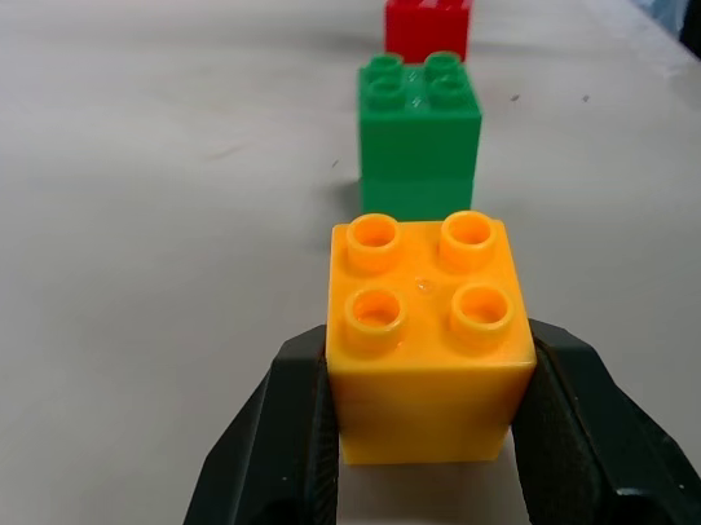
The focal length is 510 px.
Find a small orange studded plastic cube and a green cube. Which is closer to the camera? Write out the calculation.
Small orange studded plastic cube: pixel (430, 354), depth: about 7.7 cm
Green cube: pixel (420, 115), depth: about 12.1 cm
Compare the depths: 7.7 < 12.1
Closer: small orange studded plastic cube
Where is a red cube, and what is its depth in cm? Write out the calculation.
Position in the image: (420, 26)
Opposite edges: (386, 31), (467, 31)
Size in pixels = 467 - 386 = 81 px
Real size: about 3.1 cm
Depth = focal length * real size / size in pixels = 510 * 3.1 / 81 = 19.5 cm
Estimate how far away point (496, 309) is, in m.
0.080
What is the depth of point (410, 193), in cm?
13.9
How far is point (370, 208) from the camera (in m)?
0.143
